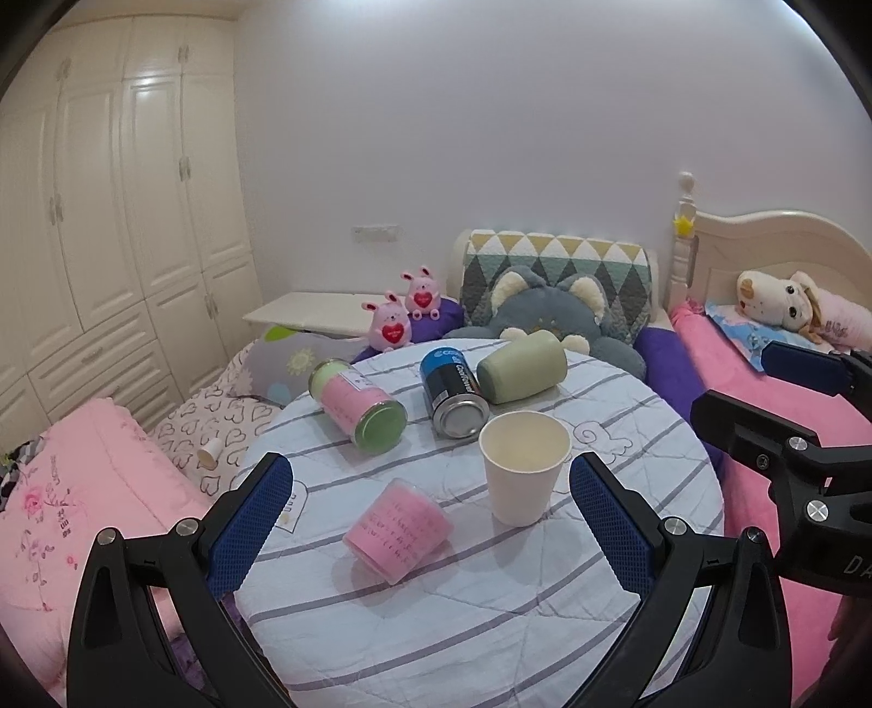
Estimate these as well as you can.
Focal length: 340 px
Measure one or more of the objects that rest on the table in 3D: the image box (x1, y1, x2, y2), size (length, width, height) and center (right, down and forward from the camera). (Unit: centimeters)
- pink cup: [343, 479, 453, 585], [6.7, 5.0, 5.7], [-2.7, 14.5, 22.8] cm
- white paper cup: [479, 411, 571, 527], [7.1, 7.0, 8.2], [7.2, 10.2, 26.8] cm

